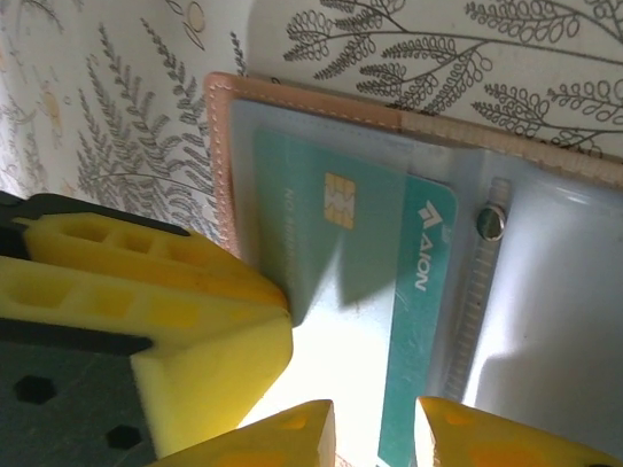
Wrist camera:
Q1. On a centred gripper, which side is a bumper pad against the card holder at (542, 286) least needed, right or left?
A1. left

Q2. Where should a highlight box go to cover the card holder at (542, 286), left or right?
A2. right

